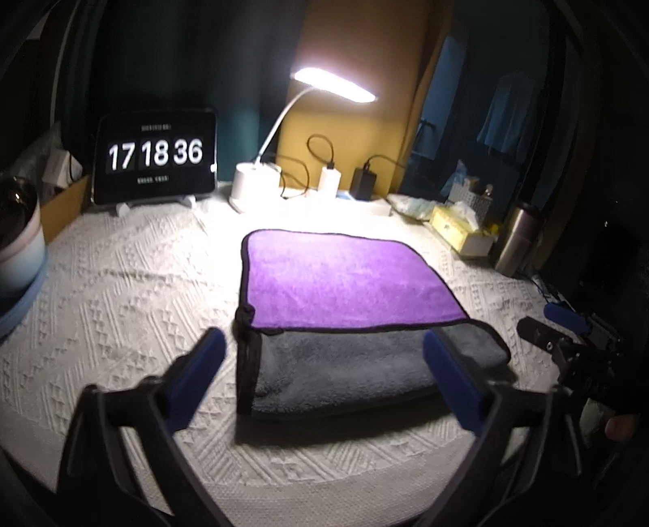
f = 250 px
Give the 3D distance separating the spot at pixel (x=442, y=380) and the spot at pixel (x=163, y=286). Round it.

That's roughly 11 in.

Give the 3D distance separating the spot at pixel (x=415, y=85) and the spot at pixel (x=495, y=228). Round it.

That's roughly 19 in.

Give the 3D distance separating the spot at pixel (x=297, y=275) and the spot at pixel (x=341, y=230). Round it.

That's roughly 7 in.

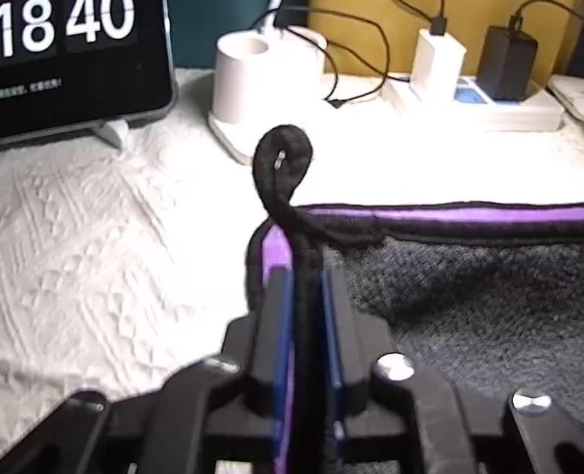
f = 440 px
Give the 3D distance separating the spot at pixel (x=269, y=76) and the spot at pixel (x=27, y=155). Round it.

That's roughly 8 in.

Give the 3D distance separating the spot at pixel (x=498, y=128) and the spot at pixel (x=125, y=454). Round it.

That's roughly 17 in.

Give the 3D distance separating the spot at pixel (x=404, y=337) and the spot at pixel (x=466, y=463). Round it.

That's roughly 4 in.

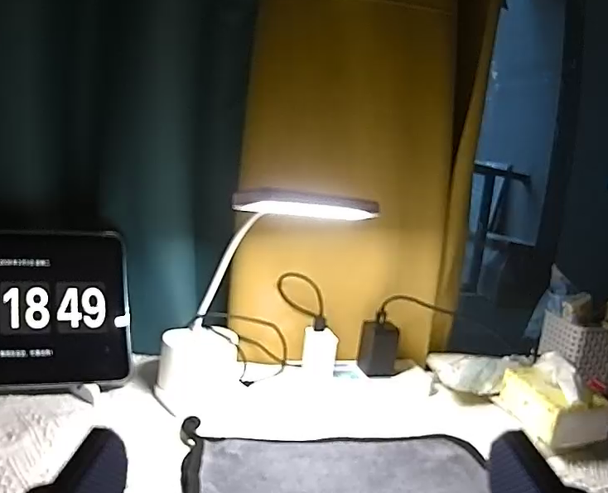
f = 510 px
Give the 3D distance separating the spot at pixel (x=436, y=416) and the spot at pixel (x=423, y=169). Round it.

That's roughly 12 in.

Give the 3D distance separating the spot at pixel (x=571, y=126) and the spot at pixel (x=371, y=399). Round it.

That's roughly 85 in.

Give the 3D distance separating the spot at pixel (x=433, y=366) and the spot at pixel (x=380, y=102). Round it.

That's roughly 15 in.

